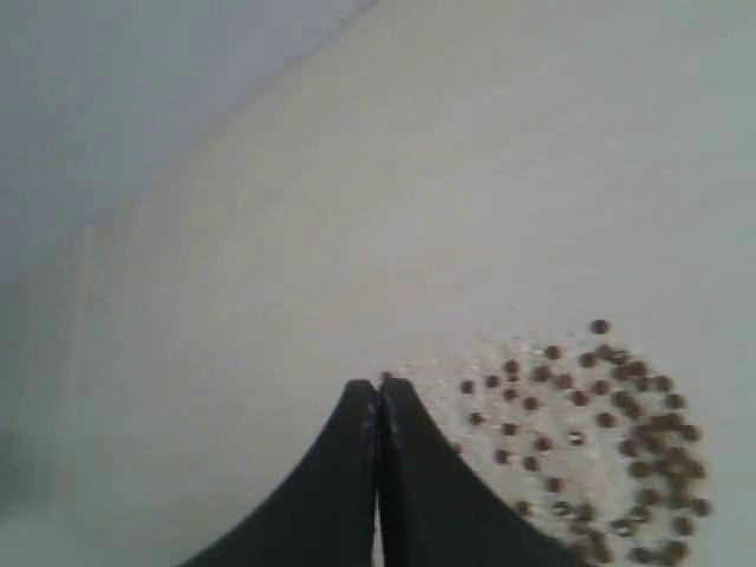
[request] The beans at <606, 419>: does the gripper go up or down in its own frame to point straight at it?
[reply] down
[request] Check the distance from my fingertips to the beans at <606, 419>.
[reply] 22 cm
